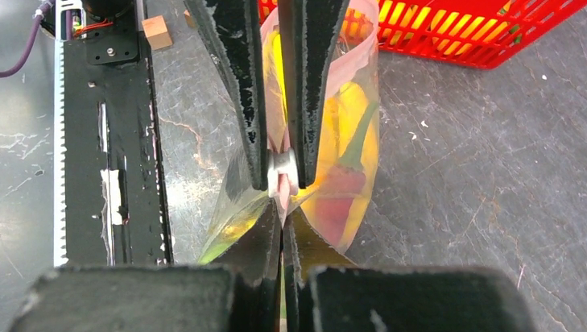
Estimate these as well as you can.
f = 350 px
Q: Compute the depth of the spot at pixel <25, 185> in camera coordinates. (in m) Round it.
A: It's about 0.42 meters away.
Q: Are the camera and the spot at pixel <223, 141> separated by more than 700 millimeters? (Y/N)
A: N
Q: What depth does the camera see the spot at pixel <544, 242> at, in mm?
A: Around 433 millimeters.
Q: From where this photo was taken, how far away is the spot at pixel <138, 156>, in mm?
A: Roughly 441 millimeters.
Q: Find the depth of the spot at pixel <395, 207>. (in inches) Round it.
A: It's about 17 inches away.
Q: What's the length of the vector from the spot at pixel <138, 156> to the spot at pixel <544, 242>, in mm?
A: About 519 millimeters apart.
